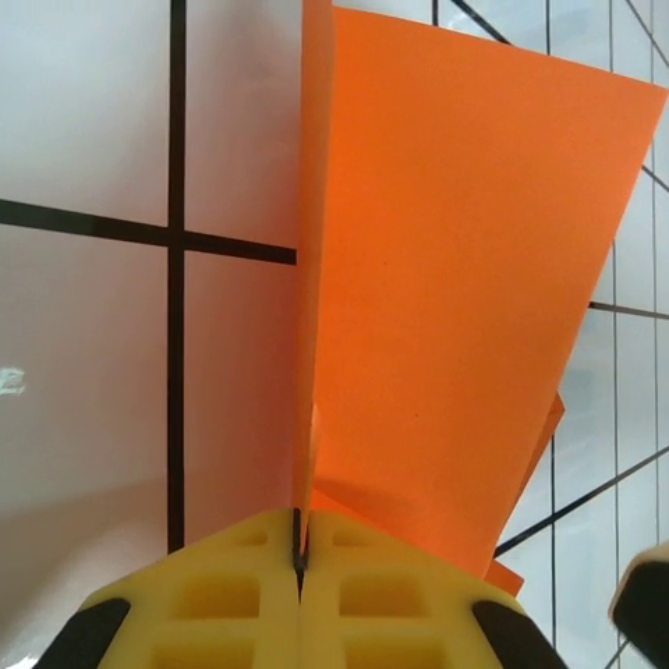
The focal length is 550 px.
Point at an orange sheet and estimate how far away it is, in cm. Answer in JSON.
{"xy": [464, 202], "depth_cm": 10.5}
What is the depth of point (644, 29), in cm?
38.1
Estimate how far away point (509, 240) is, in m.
0.105
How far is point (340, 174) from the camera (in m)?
0.106
